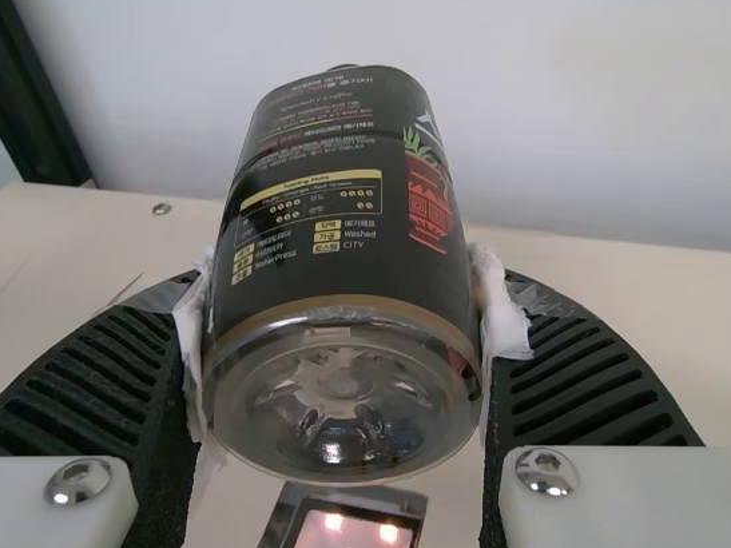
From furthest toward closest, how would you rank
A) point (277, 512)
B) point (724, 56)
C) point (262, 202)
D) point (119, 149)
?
point (119, 149)
point (724, 56)
point (277, 512)
point (262, 202)

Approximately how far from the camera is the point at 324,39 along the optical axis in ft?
1.19

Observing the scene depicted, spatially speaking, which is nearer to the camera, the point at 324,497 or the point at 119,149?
the point at 324,497

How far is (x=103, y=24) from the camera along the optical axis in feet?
1.34

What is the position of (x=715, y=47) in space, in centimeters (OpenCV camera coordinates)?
(20.4, -13.2, 29.8)

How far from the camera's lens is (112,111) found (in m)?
0.46

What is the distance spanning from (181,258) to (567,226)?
0.905 feet

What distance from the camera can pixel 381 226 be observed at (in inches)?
3.98

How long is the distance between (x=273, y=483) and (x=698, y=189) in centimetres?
32.7

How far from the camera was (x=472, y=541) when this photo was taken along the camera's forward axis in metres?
0.20

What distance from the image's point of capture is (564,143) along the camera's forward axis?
1.169ft

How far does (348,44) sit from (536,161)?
154mm

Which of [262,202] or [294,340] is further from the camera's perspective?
[262,202]

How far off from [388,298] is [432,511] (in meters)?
0.15

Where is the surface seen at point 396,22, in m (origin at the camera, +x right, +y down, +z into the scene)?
(0.020, -0.164, 0.343)

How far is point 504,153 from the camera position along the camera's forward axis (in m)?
0.37

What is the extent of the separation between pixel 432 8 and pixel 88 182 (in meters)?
0.34

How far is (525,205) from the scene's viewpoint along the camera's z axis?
38.8 centimetres

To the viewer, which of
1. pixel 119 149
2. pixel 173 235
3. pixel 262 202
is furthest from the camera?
pixel 119 149

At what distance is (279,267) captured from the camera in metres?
0.10

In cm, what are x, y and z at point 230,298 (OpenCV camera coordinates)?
(-2.5, 0.5, 9.9)

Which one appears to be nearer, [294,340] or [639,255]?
[294,340]

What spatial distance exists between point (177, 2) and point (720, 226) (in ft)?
1.36
